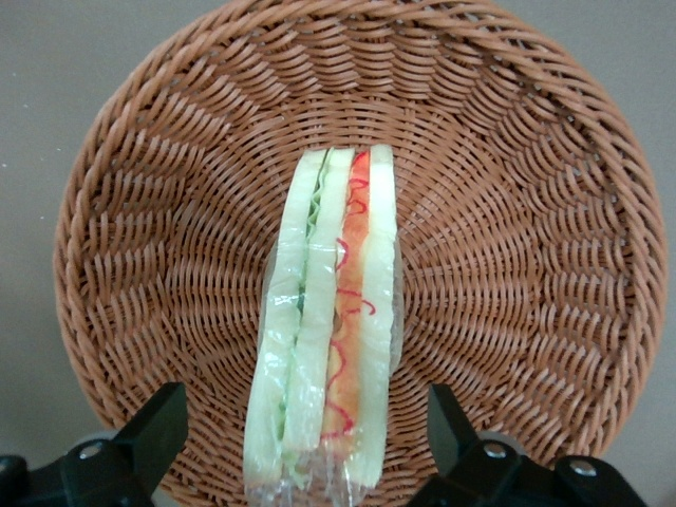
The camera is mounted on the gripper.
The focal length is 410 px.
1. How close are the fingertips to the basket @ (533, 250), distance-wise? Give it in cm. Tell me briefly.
Close to 14.9 centimetres.
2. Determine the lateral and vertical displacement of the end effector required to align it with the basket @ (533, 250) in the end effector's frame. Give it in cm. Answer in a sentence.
Move the gripper 12.1 centimetres to the right and 4.5 centimetres up.
